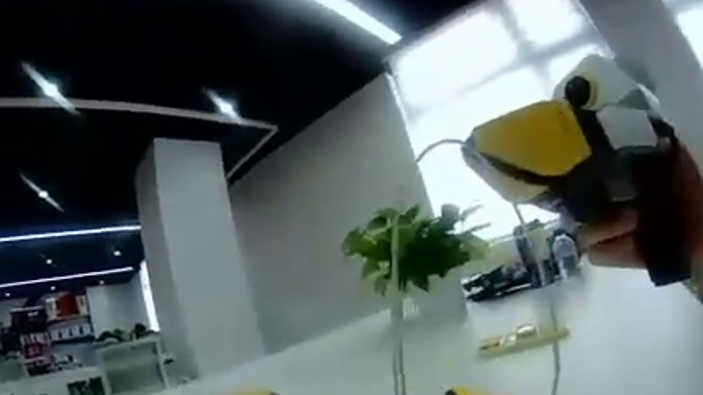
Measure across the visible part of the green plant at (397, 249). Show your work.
Actual size ≈ 41.5 cm
Endpoints: (345, 253), (485, 243)
Apparent size = √((485 - 345)² + (253 - 243)²) = 140 px
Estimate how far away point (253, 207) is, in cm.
357.4
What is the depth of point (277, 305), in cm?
338.1
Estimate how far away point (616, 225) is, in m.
0.143
